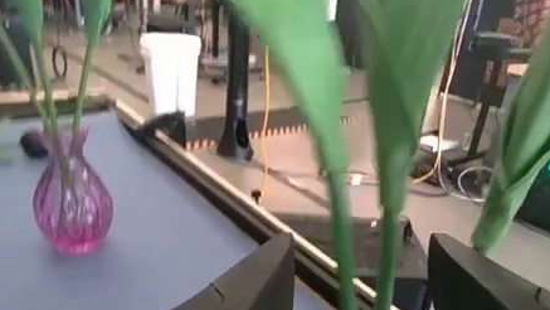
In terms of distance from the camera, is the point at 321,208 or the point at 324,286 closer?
the point at 324,286

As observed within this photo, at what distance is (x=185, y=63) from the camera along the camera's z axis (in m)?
3.253

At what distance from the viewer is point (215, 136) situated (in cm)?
308.8

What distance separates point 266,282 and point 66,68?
4336 millimetres

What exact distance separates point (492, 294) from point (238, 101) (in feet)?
8.978

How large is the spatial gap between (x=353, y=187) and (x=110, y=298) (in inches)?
88.41

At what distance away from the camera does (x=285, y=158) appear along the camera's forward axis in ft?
9.413

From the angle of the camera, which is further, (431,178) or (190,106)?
(190,106)

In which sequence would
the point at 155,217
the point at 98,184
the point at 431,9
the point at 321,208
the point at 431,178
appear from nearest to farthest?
the point at 431,9 → the point at 98,184 → the point at 155,217 → the point at 321,208 → the point at 431,178

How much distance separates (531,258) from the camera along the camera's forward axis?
1938mm

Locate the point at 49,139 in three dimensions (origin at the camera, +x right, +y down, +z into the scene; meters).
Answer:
(-0.180, -0.012, 0.353)

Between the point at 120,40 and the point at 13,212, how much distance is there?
4.998 m

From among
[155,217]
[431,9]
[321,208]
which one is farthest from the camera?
[321,208]

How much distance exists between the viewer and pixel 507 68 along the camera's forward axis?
98.73 inches

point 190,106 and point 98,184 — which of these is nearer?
point 98,184

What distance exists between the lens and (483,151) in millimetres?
2823

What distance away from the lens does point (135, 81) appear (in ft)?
13.074

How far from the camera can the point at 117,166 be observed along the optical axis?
55.2 centimetres

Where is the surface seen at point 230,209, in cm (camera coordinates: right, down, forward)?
(-4.7, 6.1, 45.0)

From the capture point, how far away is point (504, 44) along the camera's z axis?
2453 millimetres

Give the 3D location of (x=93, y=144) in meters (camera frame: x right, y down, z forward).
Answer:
(-0.255, -0.014, 0.614)

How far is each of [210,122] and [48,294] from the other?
306.8cm

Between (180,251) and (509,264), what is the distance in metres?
2.018
